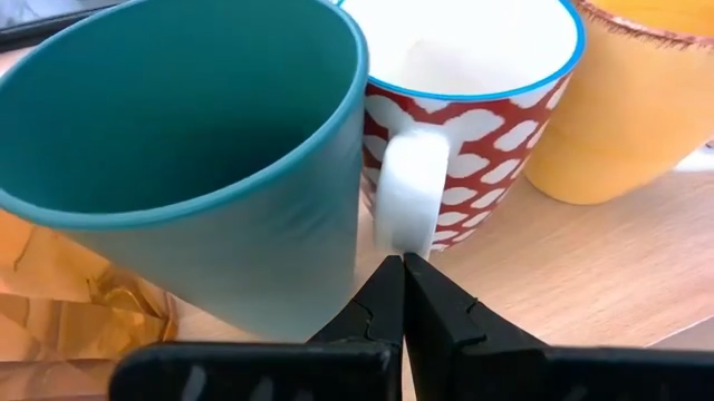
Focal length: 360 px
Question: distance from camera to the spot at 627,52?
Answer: approximately 13 cm

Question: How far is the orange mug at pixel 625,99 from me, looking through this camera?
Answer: approximately 14 cm

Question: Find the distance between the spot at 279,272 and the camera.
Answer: approximately 9 cm

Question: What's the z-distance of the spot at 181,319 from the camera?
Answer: approximately 17 cm

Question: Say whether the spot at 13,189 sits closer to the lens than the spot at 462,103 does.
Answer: yes

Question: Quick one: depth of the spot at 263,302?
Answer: approximately 10 cm

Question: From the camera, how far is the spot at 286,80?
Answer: approximately 12 cm

